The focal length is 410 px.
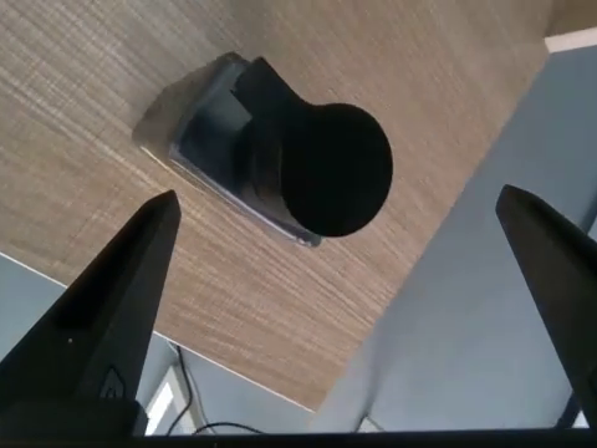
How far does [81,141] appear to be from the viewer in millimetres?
181

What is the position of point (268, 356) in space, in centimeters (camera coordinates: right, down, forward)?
(-1.8, 8.2, 25.2)

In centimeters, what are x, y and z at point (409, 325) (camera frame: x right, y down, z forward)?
(40.0, 36.2, 144.8)

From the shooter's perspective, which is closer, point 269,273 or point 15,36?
point 15,36

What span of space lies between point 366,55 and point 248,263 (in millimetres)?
137

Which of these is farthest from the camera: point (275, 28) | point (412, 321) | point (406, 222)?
point (412, 321)

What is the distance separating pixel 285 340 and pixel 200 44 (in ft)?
0.570

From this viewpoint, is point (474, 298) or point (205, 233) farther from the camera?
point (474, 298)

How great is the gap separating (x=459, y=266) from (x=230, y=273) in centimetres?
141.7

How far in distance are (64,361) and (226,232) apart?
0.504 feet

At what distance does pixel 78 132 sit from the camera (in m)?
0.180

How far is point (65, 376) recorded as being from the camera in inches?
2.60

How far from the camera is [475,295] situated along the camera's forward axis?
1555 mm

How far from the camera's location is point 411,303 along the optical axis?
4.662 feet

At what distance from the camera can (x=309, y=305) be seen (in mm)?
257

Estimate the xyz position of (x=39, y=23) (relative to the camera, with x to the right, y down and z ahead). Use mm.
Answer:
(-104, -81, 164)

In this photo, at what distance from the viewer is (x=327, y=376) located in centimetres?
27.8

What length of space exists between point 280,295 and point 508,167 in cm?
149.7

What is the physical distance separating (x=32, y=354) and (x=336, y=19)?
0.212m

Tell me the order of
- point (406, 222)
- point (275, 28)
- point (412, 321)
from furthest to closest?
point (412, 321), point (406, 222), point (275, 28)

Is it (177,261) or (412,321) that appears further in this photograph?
(412,321)

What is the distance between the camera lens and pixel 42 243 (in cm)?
18.4

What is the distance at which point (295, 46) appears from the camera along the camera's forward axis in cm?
21.3
